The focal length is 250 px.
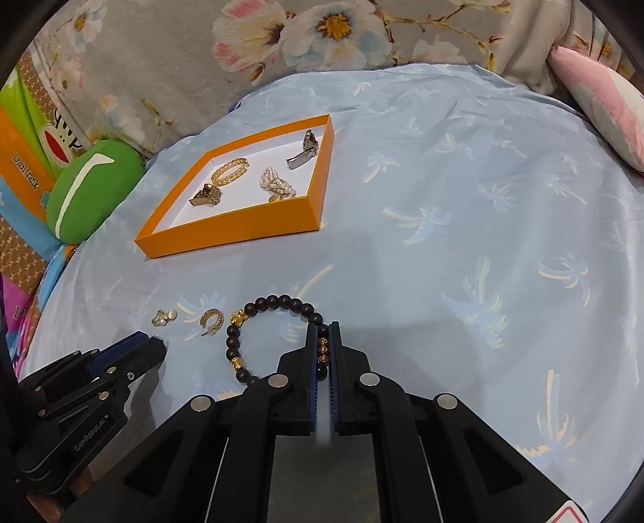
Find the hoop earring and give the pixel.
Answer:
(212, 321)

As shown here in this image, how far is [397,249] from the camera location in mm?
155

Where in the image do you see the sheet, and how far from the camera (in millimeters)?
(463, 209), 161 millimeters

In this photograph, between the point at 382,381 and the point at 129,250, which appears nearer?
the point at 382,381

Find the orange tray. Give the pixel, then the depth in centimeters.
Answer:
[242,229], 19.1 centimeters

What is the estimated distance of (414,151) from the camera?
230mm

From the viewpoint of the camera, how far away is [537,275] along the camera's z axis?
112mm

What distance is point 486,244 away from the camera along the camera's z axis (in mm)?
136

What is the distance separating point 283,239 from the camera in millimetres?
191

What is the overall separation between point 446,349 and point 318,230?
12.3 cm

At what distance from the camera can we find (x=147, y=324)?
17.3 centimetres

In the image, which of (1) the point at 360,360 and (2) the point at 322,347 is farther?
(2) the point at 322,347

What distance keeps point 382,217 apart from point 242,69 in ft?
1.655

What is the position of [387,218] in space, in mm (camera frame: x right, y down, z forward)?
(47, -38, 175)

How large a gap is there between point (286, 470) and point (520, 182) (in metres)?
0.276

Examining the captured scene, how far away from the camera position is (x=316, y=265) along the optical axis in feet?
0.542

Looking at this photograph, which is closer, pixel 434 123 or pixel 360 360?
pixel 360 360

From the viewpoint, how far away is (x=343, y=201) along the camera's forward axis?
20.2 centimetres

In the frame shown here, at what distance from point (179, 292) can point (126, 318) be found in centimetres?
7.8

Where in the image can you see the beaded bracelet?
(258, 322)

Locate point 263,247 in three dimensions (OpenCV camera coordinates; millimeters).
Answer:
(-47, -18, 191)
